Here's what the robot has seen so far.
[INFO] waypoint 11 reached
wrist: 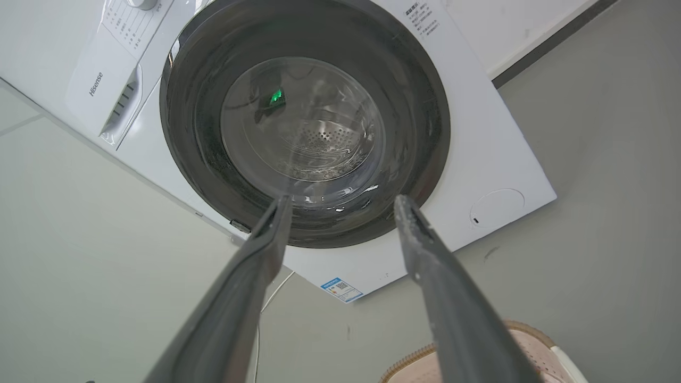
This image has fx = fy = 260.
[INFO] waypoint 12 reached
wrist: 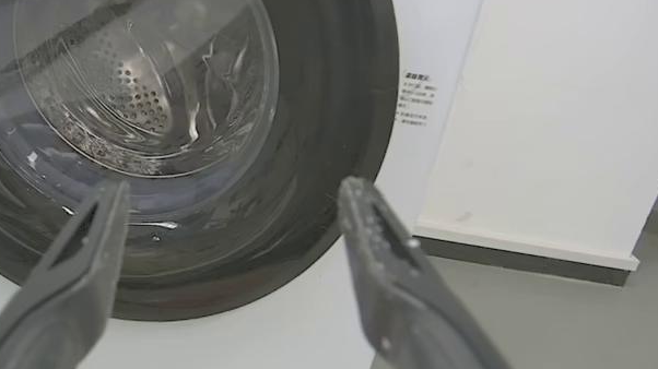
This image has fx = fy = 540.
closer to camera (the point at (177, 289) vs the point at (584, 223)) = the point at (177, 289)
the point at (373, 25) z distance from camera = 42 centimetres
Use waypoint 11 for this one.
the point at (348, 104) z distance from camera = 47 centimetres
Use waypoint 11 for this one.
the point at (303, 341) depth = 90 centimetres
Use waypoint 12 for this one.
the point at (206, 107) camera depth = 52 centimetres
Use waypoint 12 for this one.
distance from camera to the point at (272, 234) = 51 centimetres
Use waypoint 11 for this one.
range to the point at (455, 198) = 56 centimetres
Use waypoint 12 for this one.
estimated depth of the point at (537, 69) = 109 centimetres
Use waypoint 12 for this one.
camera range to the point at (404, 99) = 50 centimetres
